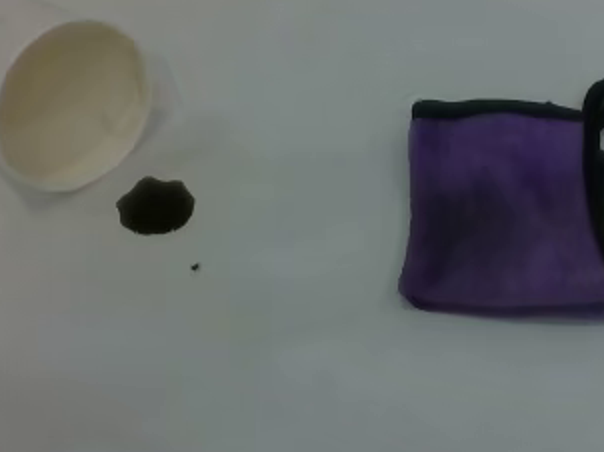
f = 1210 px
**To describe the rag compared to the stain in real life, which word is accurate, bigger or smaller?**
bigger

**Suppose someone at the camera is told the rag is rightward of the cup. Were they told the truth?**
yes

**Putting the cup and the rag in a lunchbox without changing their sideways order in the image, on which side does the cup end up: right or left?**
left

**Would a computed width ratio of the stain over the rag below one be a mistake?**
no

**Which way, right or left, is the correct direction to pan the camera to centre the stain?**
left

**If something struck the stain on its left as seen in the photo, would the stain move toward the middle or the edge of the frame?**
the middle

